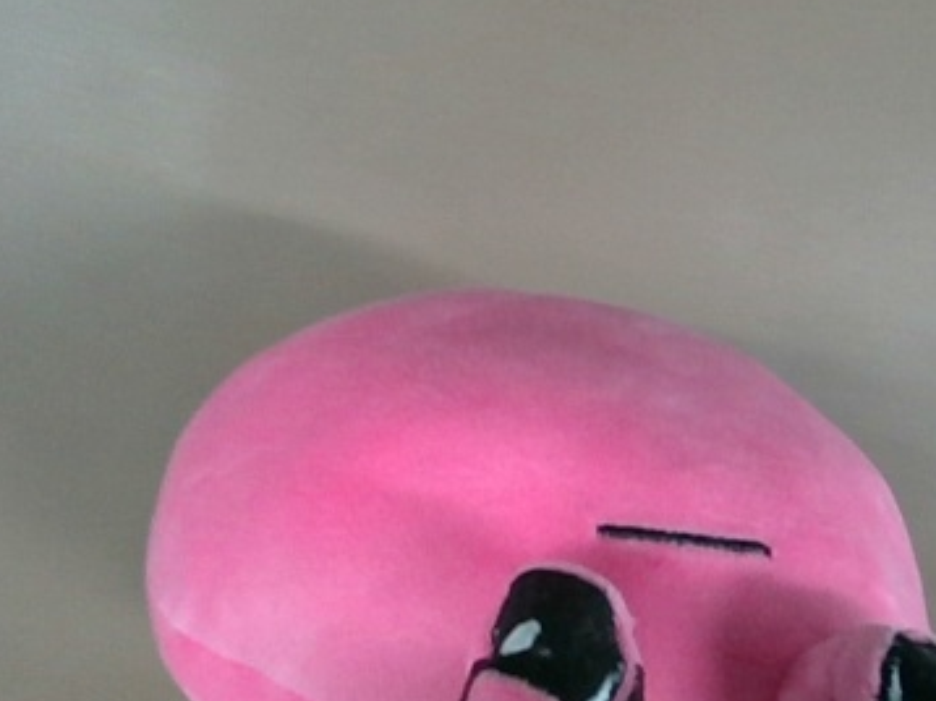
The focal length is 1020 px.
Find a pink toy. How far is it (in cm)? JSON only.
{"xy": [419, 451], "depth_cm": 19.2}
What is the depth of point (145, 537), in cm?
38.4
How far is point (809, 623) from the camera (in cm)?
18.9
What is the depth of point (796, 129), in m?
0.405
